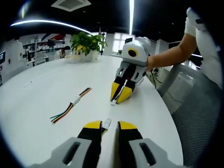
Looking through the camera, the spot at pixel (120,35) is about 427 centimetres away.
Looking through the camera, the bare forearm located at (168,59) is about 23 centimetres away.
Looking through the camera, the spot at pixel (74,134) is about 9 centimetres away.
